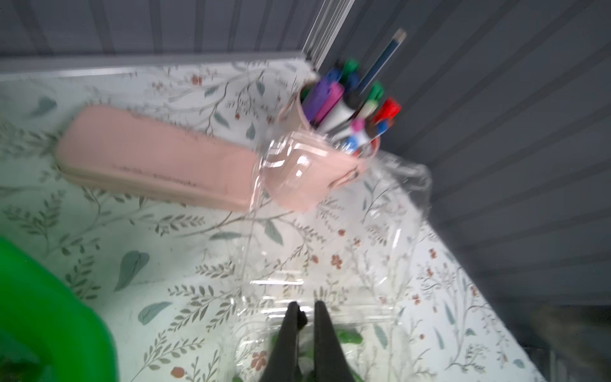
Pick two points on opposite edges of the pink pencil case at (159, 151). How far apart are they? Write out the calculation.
Physical size ≈ 7.1 cm
Opposite edges: (151, 197), (165, 123)
Size in the image = sqrt((165 - 151)^2 + (197 - 123)^2) = 75 px
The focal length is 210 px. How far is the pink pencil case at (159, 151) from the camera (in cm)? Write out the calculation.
Depth = focal length * physical size / size in the image = 210 * 7.1 / 75 = 19.9 cm
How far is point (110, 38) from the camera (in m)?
0.262
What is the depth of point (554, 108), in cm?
28.4
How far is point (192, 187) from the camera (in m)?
0.199
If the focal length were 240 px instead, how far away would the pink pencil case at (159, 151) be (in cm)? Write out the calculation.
Depth = focal length * physical size / size in the image = 240 * 7.1 / 75 = 22.7 cm
